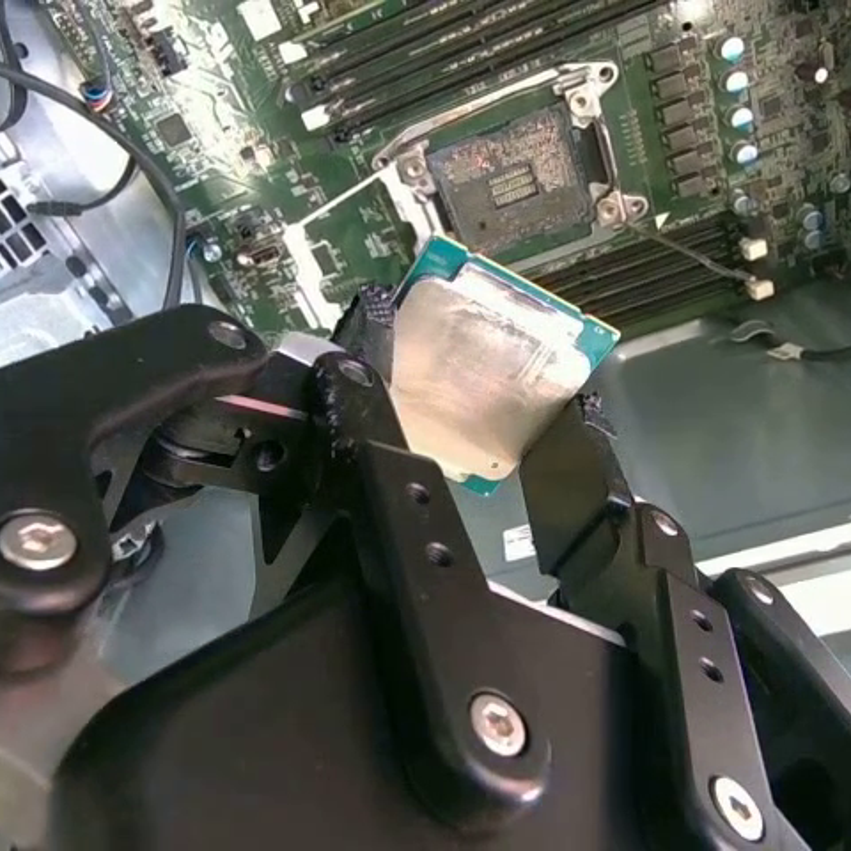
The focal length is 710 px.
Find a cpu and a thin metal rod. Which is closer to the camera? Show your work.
Cpu: pixel (483, 380), depth ≈ 14.6 cm
Thin metal rod: pixel (702, 261), depth ≈ 31.1 cm
Depths: 14.6 < 31.1
Closer to the camera: cpu
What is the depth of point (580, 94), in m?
0.269
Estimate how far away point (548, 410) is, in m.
0.149
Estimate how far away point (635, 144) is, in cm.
28.4
